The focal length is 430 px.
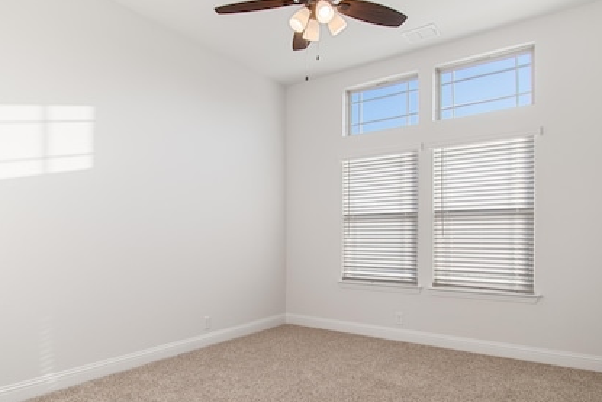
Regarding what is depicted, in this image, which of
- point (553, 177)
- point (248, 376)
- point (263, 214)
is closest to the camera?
point (248, 376)

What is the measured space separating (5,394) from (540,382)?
3.68m

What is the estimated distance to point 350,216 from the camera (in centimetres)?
482

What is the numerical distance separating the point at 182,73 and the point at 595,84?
11.3 ft

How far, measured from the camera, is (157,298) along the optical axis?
3.59 m

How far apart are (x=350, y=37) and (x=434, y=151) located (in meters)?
1.35

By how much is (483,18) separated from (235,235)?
118 inches

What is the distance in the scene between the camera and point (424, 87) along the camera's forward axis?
4.40m

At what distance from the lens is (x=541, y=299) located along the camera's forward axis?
3.71m

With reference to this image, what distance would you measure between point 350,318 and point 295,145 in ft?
6.97

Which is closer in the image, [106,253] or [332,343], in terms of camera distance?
[106,253]

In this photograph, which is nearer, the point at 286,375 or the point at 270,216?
the point at 286,375

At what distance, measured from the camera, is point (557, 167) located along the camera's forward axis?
146 inches

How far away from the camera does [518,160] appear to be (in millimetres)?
3927

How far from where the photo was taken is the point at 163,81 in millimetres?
3800

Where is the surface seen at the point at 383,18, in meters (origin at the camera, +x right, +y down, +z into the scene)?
(0.48, -1.07, 2.66)

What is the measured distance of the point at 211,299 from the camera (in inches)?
162

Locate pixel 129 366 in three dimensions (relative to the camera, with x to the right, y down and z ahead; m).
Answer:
(-1.40, 1.35, 3.29)

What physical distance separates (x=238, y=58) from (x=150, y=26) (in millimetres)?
1057

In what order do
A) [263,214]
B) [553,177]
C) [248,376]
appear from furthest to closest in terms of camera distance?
[263,214], [553,177], [248,376]

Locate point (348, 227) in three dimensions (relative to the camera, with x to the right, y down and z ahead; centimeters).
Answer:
(52, 31, 483)

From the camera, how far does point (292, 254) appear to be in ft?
16.9
